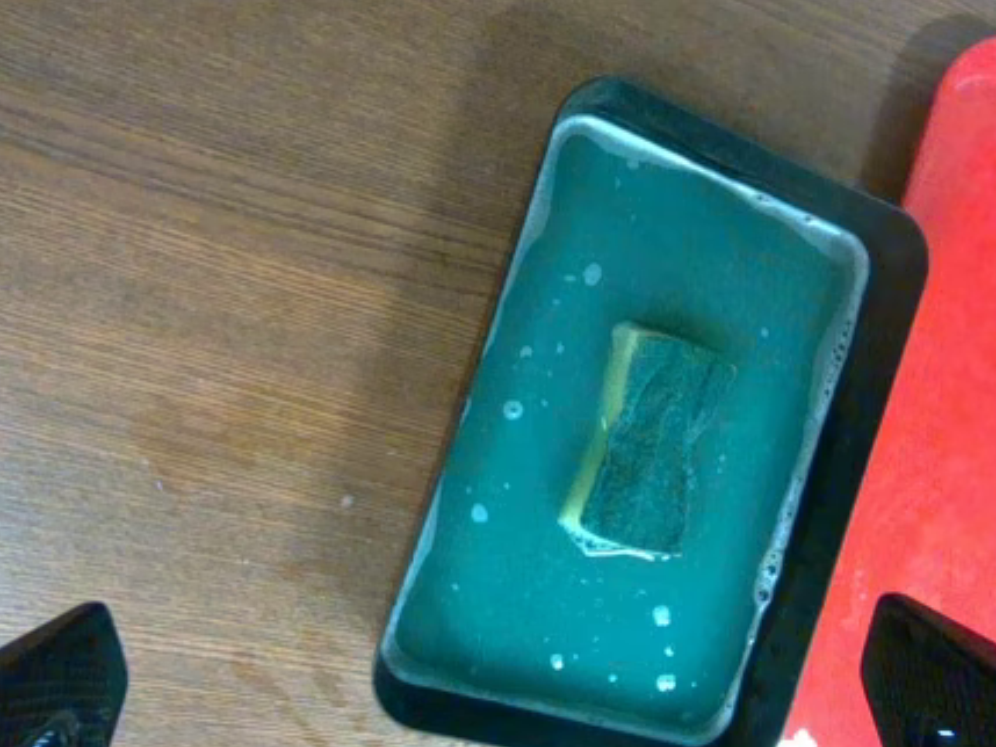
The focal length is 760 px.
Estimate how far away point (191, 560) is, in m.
0.308
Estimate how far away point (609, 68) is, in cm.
34.4
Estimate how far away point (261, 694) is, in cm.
31.7
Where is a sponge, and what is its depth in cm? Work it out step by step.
Location: (669, 376)
Edges: (611, 553), (677, 340)
Apparent span = sqrt((677 - 611)**2 + (553 - 340)**2) = 223 px
Real span ~ 9.8 cm
Depth = focal length * real span / apparent span = 760 * 9.8 / 223 = 33.4 cm
